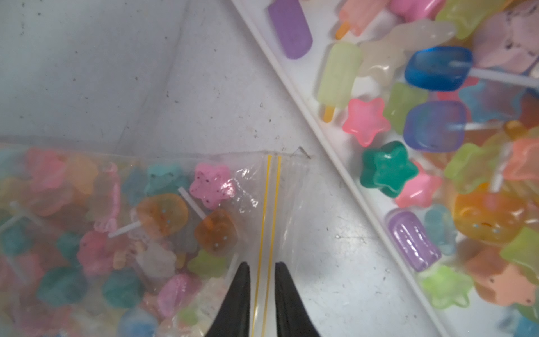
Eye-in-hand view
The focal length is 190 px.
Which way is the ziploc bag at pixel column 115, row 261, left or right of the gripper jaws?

Left

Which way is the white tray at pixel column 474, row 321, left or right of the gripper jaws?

Right

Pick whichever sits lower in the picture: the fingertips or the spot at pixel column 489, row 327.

The spot at pixel column 489, row 327

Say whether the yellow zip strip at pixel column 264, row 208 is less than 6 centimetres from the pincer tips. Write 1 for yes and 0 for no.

1

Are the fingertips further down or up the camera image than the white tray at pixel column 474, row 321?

Up

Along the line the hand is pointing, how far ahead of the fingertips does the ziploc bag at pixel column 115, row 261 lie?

About 0.8 centimetres

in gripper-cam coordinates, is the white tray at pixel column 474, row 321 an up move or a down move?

Down

